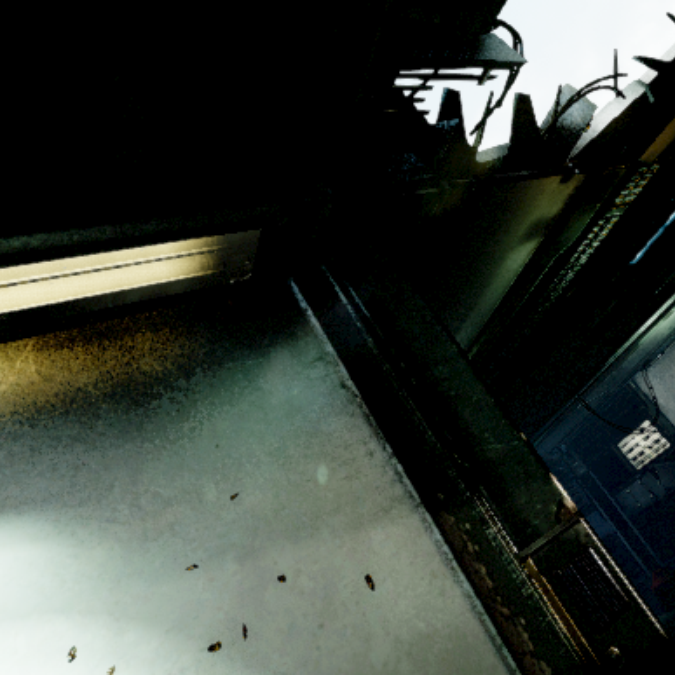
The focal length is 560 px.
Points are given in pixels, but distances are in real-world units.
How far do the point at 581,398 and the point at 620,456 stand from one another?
14.3 feet

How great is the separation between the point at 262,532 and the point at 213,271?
2.67 feet

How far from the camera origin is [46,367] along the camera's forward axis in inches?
66.3

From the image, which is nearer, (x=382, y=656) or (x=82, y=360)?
(x=382, y=656)

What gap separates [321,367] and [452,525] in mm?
627

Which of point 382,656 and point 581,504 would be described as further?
point 581,504

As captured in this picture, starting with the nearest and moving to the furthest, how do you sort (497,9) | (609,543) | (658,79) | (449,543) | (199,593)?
(199,593), (449,543), (497,9), (658,79), (609,543)

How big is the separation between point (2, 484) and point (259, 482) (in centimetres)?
60

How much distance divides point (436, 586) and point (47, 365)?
4.03 ft

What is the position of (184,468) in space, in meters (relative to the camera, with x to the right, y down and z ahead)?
(-0.40, 0.33, 1.61)

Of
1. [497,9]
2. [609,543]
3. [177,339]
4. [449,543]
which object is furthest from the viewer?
[609,543]

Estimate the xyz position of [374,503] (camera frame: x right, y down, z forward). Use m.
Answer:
(0.11, 0.46, 1.68)

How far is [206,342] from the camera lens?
6.09 ft

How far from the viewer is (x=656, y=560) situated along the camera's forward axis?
13.6 metres

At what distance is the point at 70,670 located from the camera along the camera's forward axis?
1.32m

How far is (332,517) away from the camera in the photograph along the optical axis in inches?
64.1

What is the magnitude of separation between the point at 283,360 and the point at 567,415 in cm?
1135

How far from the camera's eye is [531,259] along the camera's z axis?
4.46 meters

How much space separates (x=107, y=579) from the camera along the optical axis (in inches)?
56.2

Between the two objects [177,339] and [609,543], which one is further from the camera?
[609,543]

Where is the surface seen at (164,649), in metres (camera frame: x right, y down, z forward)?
(-0.36, 0.66, 1.38)

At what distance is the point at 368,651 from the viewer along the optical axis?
146cm

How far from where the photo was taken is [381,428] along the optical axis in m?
1.83
